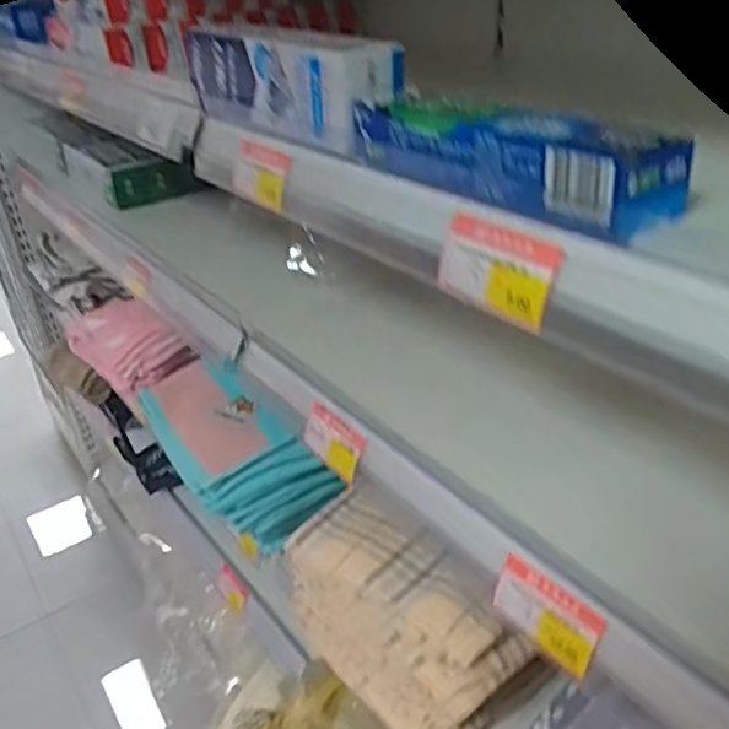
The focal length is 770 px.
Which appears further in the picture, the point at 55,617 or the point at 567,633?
the point at 55,617

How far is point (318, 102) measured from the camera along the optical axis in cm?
45.9

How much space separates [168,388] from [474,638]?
44.5 cm

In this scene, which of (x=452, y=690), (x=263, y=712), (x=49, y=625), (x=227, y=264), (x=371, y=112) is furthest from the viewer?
(x=49, y=625)

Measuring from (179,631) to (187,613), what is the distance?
5.6 cm

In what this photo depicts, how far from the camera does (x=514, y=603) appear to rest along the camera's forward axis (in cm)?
43.9

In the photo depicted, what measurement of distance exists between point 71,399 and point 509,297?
4.645ft

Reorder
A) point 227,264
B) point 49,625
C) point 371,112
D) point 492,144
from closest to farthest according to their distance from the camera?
point 492,144
point 371,112
point 227,264
point 49,625

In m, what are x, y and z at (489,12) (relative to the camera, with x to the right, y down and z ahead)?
(0.118, -0.333, 0.727)

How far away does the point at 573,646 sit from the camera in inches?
16.16

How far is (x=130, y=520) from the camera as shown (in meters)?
1.34

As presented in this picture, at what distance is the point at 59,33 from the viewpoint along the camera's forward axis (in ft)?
2.67

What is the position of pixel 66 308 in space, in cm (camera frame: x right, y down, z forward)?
(-49.8, -9.3, 128.7)

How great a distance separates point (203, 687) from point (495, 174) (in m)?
1.03

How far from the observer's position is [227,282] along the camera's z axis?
2.996ft

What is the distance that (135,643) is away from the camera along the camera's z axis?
58.07 inches

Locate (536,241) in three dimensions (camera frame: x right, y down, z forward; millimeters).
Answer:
(76, -55, 341)

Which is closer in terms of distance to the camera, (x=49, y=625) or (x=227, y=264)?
(x=227, y=264)

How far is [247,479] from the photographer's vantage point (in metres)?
0.74

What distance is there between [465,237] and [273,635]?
3.230 ft

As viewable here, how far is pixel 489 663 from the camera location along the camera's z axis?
524mm

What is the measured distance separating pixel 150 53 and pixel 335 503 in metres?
0.47

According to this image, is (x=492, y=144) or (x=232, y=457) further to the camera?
(x=232, y=457)
